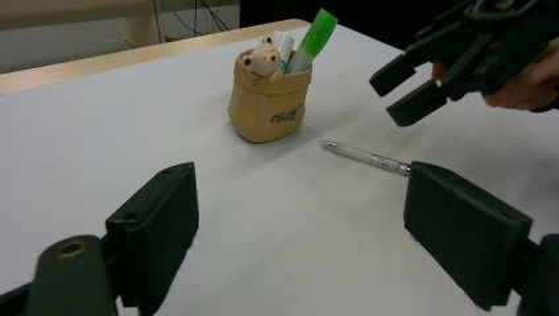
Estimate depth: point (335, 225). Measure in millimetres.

Looks like 240 millimetres.

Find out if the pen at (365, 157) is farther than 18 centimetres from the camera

yes

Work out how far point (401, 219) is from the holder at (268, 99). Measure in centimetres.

I'd say 16.3 centimetres.

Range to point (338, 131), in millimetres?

Around 342 millimetres.

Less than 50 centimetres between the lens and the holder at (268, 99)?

yes

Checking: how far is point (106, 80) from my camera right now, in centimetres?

Point (106, 80) sits about 36.1 centimetres away.

